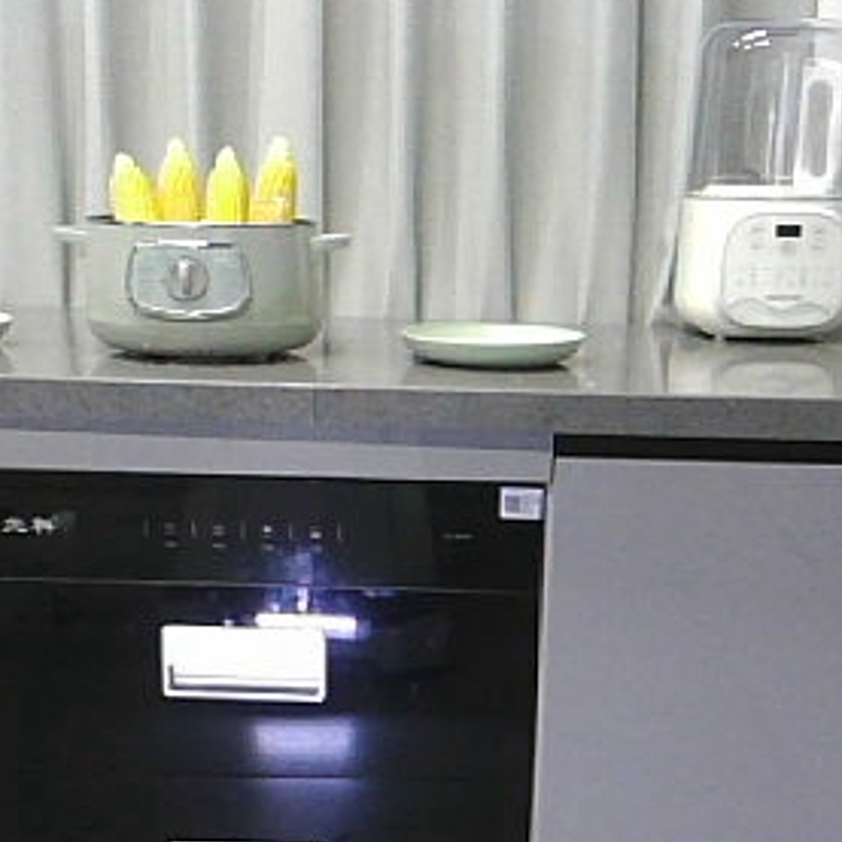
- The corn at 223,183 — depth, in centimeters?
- 161.7 cm
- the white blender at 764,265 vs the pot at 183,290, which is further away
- the white blender
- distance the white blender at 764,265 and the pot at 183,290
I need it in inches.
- 27.5 in
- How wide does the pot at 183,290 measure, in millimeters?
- 126 mm
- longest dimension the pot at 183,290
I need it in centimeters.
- 23.6 cm
